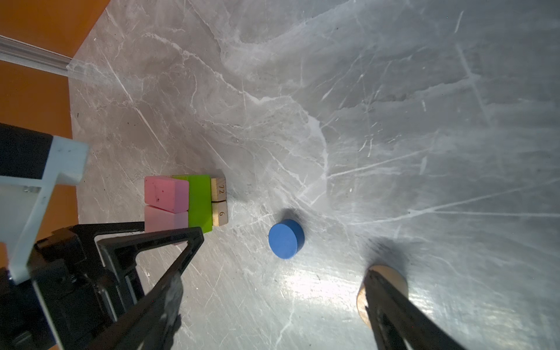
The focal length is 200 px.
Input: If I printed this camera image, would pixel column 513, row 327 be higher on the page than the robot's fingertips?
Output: no
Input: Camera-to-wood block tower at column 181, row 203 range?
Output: approximately 0.191 m
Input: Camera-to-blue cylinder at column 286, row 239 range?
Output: approximately 0.172 m
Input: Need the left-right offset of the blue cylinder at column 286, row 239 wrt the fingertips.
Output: right by 0.012 m
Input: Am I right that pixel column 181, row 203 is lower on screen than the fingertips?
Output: no
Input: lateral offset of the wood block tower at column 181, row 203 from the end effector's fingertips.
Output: left by 0.088 m
